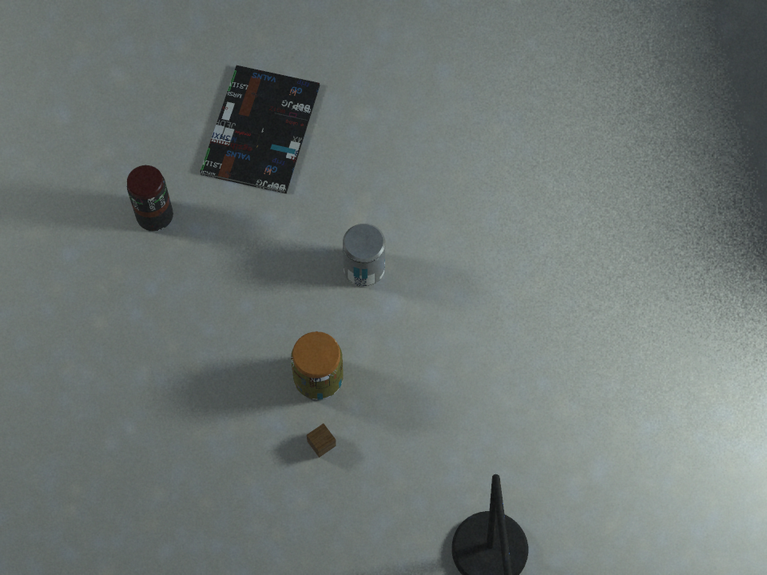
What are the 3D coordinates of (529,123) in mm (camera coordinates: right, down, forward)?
(274, -309, 2755)

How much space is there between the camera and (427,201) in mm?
2683

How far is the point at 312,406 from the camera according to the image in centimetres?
251.6

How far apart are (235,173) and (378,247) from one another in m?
0.344

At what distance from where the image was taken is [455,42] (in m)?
2.829

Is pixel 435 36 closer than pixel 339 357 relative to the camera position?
No

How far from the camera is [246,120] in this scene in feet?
8.988

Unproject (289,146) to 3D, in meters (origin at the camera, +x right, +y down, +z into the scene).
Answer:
(-0.174, -0.261, 2.717)

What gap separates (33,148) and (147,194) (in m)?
0.323

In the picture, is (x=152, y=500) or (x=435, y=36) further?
(x=435, y=36)

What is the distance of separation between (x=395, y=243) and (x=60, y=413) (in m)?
0.661

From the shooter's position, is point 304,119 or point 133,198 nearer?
point 133,198

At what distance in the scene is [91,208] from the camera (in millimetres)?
2671

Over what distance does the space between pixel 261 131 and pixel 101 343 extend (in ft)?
1.638

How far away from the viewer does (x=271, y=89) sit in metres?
2.768

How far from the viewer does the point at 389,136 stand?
2740 millimetres

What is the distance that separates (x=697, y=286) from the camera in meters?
2.617
